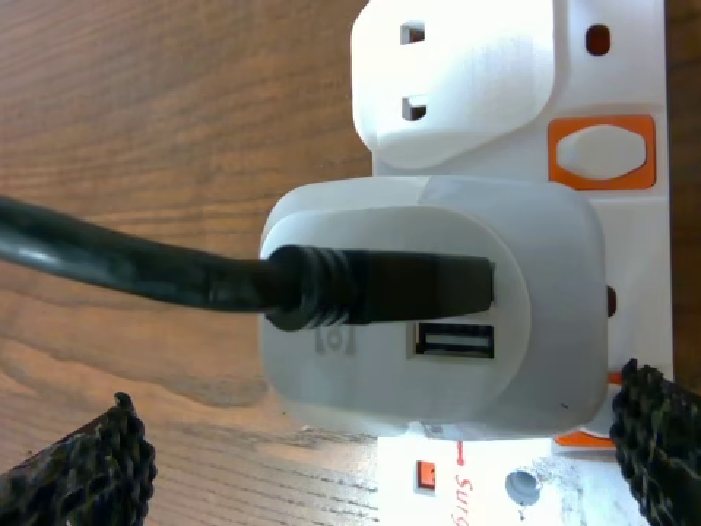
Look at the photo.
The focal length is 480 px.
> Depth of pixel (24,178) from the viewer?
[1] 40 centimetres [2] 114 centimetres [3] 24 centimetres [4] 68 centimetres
[3]
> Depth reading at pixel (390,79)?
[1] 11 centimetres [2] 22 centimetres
[1]
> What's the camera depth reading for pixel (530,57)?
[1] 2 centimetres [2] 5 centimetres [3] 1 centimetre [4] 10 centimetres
[4]
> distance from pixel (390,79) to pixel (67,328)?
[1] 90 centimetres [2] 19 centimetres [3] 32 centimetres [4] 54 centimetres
[2]
